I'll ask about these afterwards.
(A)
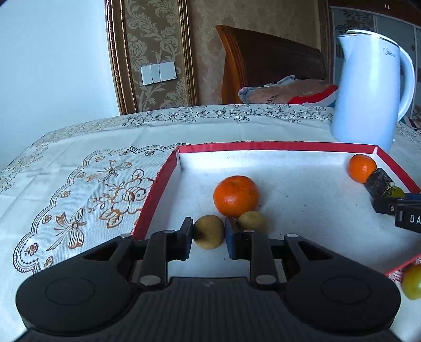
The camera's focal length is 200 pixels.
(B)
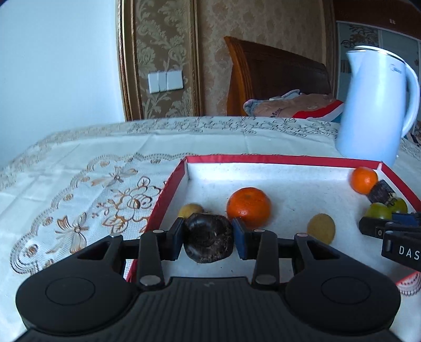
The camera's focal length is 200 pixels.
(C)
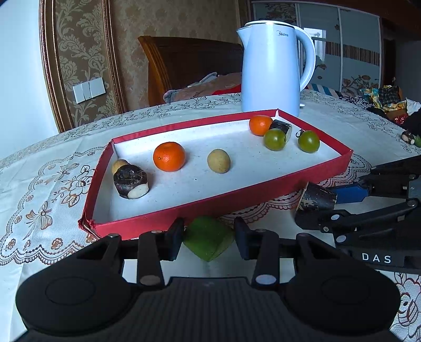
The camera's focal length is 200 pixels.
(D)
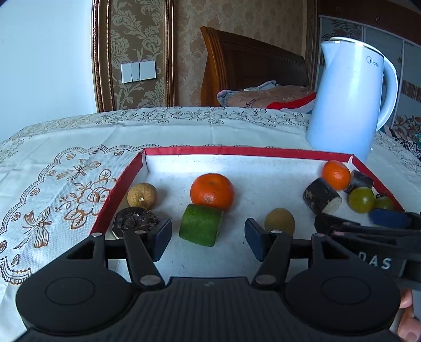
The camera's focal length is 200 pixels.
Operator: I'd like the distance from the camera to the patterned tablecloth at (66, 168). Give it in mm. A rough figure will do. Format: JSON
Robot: {"result_mm": 259}
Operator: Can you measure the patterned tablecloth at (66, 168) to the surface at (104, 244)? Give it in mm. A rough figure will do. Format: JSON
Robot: {"result_mm": 257}
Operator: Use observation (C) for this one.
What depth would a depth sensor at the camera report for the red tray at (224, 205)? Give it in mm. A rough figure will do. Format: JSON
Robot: {"result_mm": 175}
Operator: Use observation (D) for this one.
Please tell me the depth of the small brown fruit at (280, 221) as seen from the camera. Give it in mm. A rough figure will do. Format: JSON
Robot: {"result_mm": 158}
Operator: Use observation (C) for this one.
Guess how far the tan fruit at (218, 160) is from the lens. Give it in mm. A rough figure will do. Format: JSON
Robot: {"result_mm": 235}
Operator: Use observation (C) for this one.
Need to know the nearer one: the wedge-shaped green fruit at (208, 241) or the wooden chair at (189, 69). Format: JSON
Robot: {"result": "wedge-shaped green fruit"}
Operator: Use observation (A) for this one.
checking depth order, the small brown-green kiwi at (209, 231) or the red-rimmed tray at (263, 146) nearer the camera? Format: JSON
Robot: {"result": "small brown-green kiwi"}
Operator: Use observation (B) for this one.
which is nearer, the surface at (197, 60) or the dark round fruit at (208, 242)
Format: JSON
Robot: {"result": "dark round fruit at (208, 242)"}
